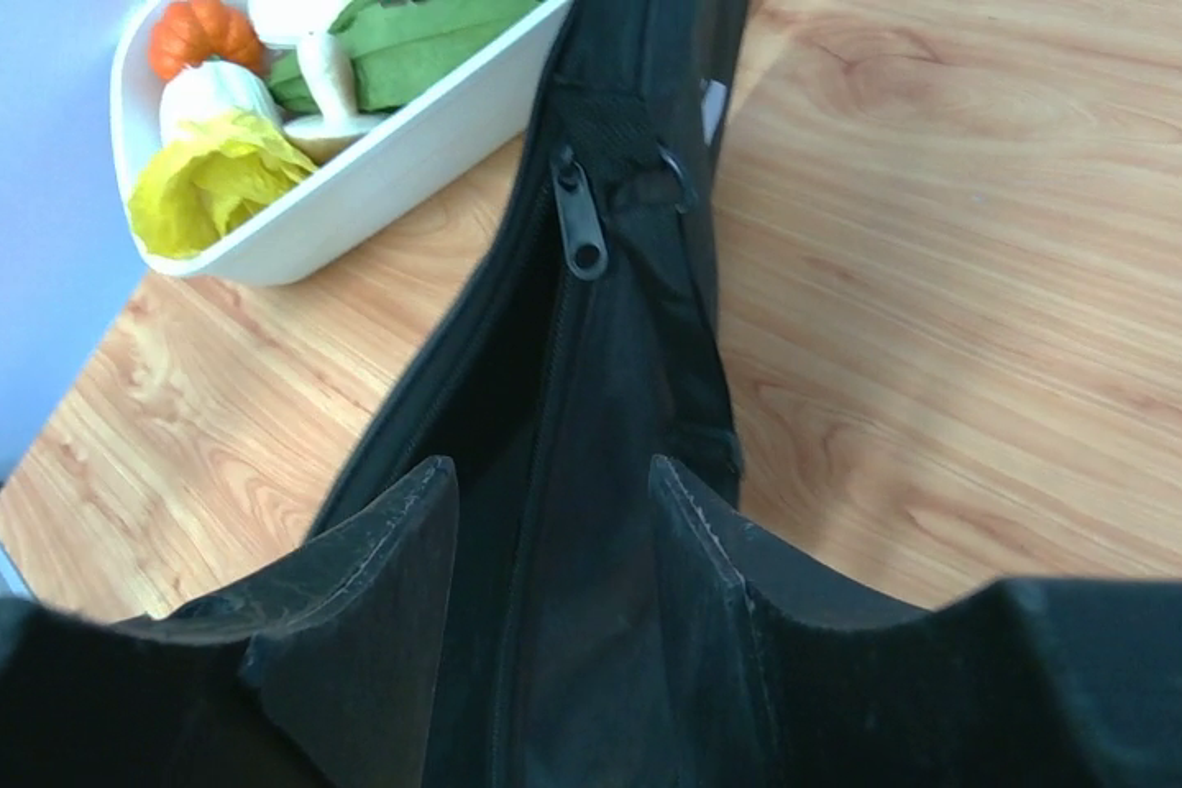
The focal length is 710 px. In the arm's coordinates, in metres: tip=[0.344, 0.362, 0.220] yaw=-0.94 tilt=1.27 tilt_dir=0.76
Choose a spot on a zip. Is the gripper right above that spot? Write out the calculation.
Zip: pixel (578, 217)
Spot straight below the gripper: (606, 517)
Offset right in the picture ≈ 0.014 m (as if seen from straight overhead; perspective puts the point's pixel left of the landing spot)
Offset up in the picture ≈ 0.058 m
Picture right, in the arm's axes = (cos(yaw), sin(yaw)) = (cos(-0.94), sin(-0.94)) = (0.590, -0.808)
Picture up, in the arm's axes = (-sin(yaw), cos(yaw)) = (0.808, 0.590)
Move = offset right · picture right + offset up · picture up = 0.014 · (0.590, -0.808) + 0.058 · (0.808, 0.590) = (0.055, 0.023) m
Target = tip + move = (0.344, 0.362) + (0.055, 0.023) = (0.399, 0.385) m
Length of the move = √(0.055² + 0.023²) = 0.060 m
Lined up (within 0.02 m)? 0.060 ≥ 0.02, so no
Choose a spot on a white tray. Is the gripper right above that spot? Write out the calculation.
White tray: pixel (467, 115)
Spot straight below the gripper: (606, 517)
Offset right in the picture ≈ -0.107 m
Offset up in the picture ≈ 0.249 m
Picture right, in the arm's axes = (cos(yaw), sin(yaw)) = (cos(-0.94), sin(-0.94)) = (0.590, -0.808)
Picture up, in the arm's axes = (-sin(yaw), cos(yaw)) = (0.808, 0.590)
Move = offset right · picture right + offset up · picture up = -0.107 · (0.590, -0.808) + 0.249 · (0.808, 0.590) = (0.138, 0.233) m
Target = tip + move = (0.344, 0.362) + (0.138, 0.233) = (0.482, 0.595) m
Length of the move = √(0.138² + 0.233²) = 0.271 m
Lined up (within 0.02 m)? 0.271 ≥ 0.02, so no
